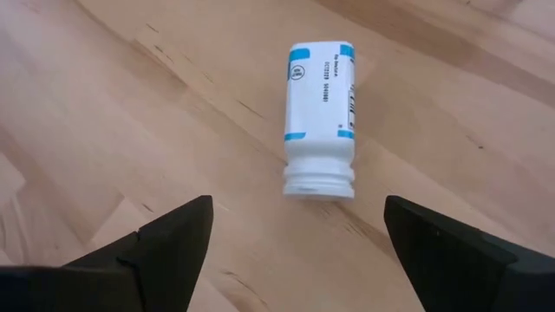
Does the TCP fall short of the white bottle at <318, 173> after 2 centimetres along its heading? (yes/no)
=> yes
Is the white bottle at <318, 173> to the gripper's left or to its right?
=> right
